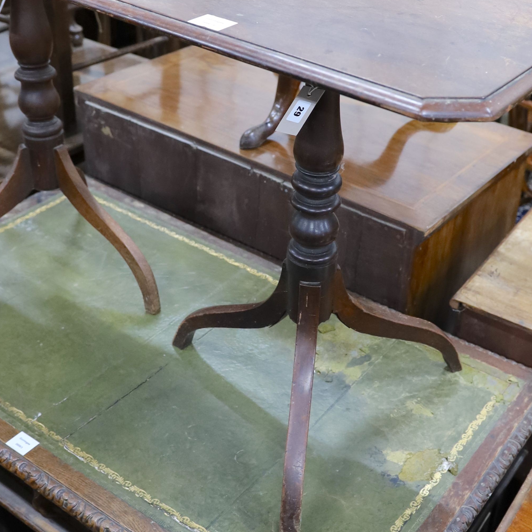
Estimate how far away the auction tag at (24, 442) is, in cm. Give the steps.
Edges: (6, 443), (39, 443)
Real span ≈ 5.7 cm
Apparent span = 39 − 6 = 33 px
Focal length ≈ 780 px
Depth = focal length × real span ÷ apparent span = 780 × 5.7 ÷ 33 = 134.7 cm
